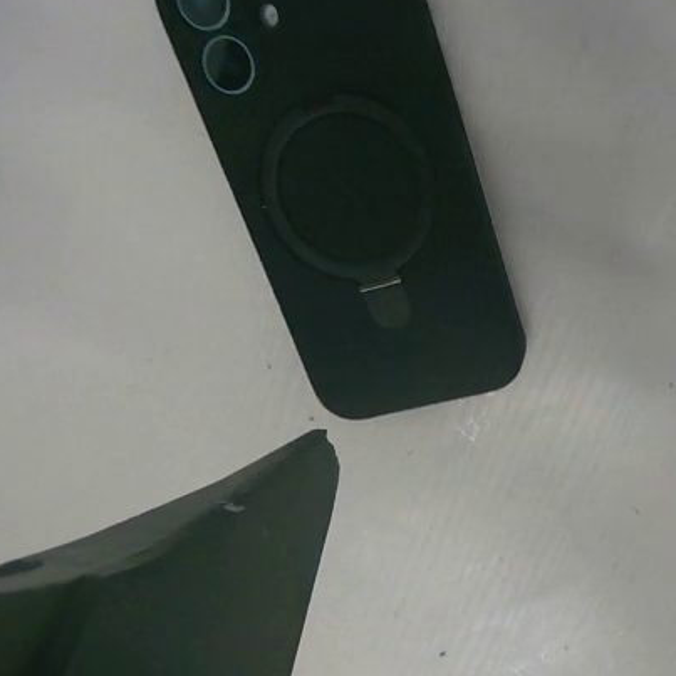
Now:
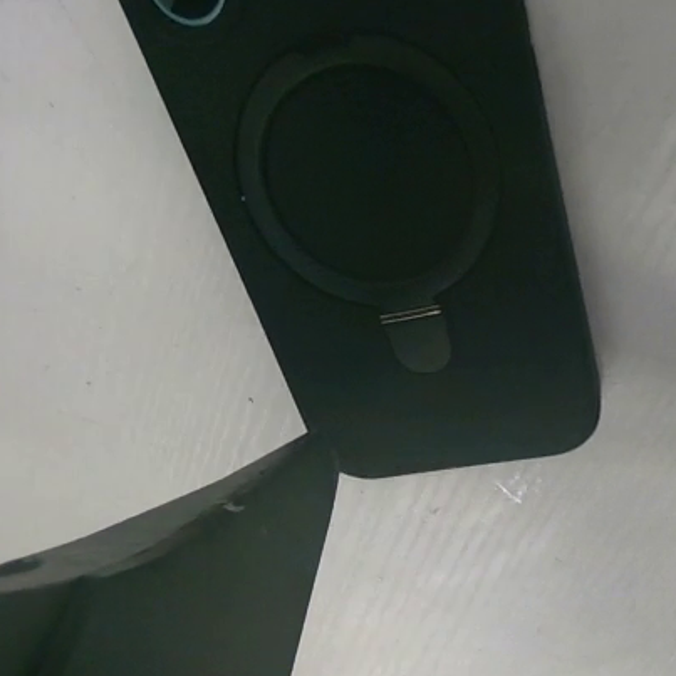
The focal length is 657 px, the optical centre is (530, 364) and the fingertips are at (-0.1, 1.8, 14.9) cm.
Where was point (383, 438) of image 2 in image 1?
[364, 385]
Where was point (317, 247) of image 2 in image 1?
[315, 239]
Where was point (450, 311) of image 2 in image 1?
[408, 280]
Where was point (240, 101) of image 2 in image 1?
[262, 140]
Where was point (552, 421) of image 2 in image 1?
[488, 362]
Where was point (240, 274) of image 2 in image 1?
[262, 263]
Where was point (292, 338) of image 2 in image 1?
[299, 309]
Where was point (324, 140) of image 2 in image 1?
[318, 163]
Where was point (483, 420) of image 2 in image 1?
[438, 365]
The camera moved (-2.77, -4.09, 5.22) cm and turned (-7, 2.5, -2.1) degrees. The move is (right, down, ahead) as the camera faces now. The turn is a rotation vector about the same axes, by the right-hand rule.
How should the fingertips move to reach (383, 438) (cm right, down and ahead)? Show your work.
Match in image 1: (364, 385)
Lens distortion: small
With the camera's turn undone = (364, 385) rotated by (7, -2.5, 2.1) degrees = (333, 298)
Disparity in y = 298 - 438 = -140 px
Pixels from centre = 298 - 364 = -66 px
Depth = (focal length * move down - pixels from centre * move ahead) / disparity = (657 * (-4.09) - (-66) * 5.22) / (-140) = (-2687.13 - (-344.52)) / (-140) = -2342.61 / (-140) = 16.7 cm
Right of the camera = (x - centre x) * depth / focal length = (383 - 530) * 16.7 / 657 = -3.7 cm
Down from the camera = (y - centre y) * depth / focal length = (438 - 364) * 16.7 / 657 = 1.9 cm
From the fingertips = (right, down, depth) - fingertips = (-3.7, 1.9, 16.7) - (-0.1, 1.8, 14.9) = (-3.6, 0.1, 1.8) cm
Would the fingertips close on that exact spot? maybe
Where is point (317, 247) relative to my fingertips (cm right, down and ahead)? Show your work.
Match in image 1: (315, 239)
Lens distortion: small
With the camera's turn undone = (315, 239) rotated by (7, -2.5, 2.1) degrees = (282, 142)
Disparity in y = 142 - 247 = -105 px
Pixels from centre = 142 - 364 = -222 px
Depth = (focal length * move down - pixels from centre * move ahead) / disparity = (657 * (-4.09) - (-222) * 5.22) / (-105) = (-2687.13 - (-1158.84)) / (-105) = -1528.29 / (-105) = 14.6 cm
Right of the camera = (x - centre x) * depth / focal length = (317 - 530) * 14.6 / 657 = -4.7 cm
Down from the camera = (y - centre y) * depth / focal length = (247 - 364) * 14.6 / 657 = -2.6 cm
From the fingertips = (right, down, depth) - fingertips = (-4.7, -2.6, 14.6) - (-0.1, 1.8, 14.9) = (-4.6, -4.4, -0.3) cm
Would the fingertips close on that exact spot? no
